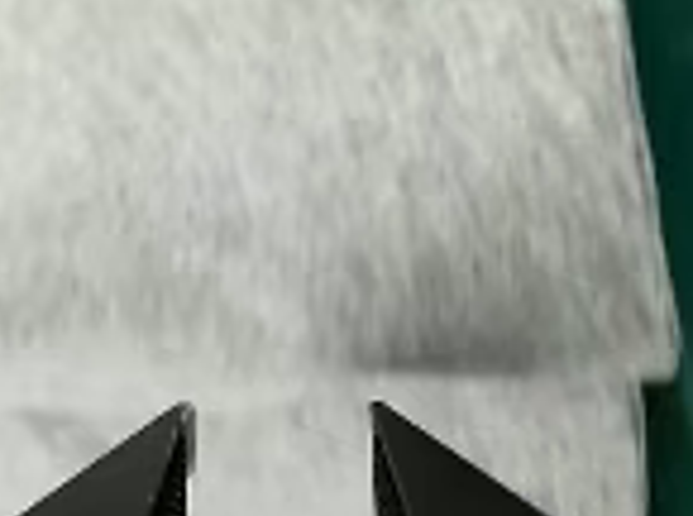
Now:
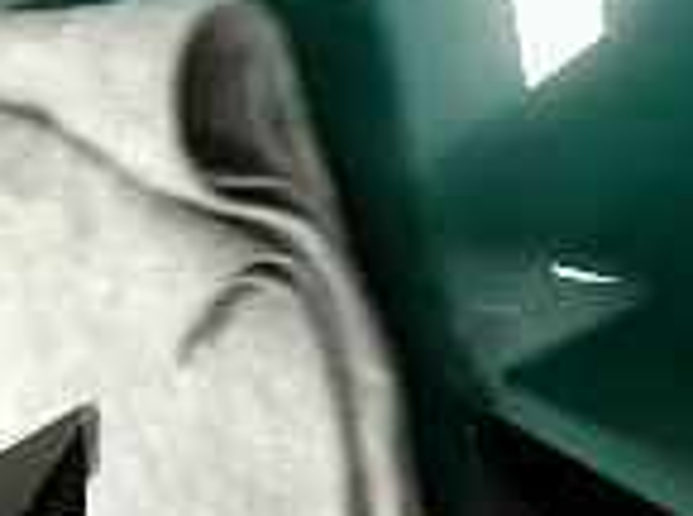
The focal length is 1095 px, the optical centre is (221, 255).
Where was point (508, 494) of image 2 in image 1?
on the gripper
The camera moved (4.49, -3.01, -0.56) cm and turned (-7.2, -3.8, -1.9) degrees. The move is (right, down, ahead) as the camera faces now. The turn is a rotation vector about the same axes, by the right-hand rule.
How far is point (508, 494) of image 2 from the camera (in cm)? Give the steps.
Match in image 1: it moves with the camera, so can't triangulate
Depth by eye: about 14.1 cm
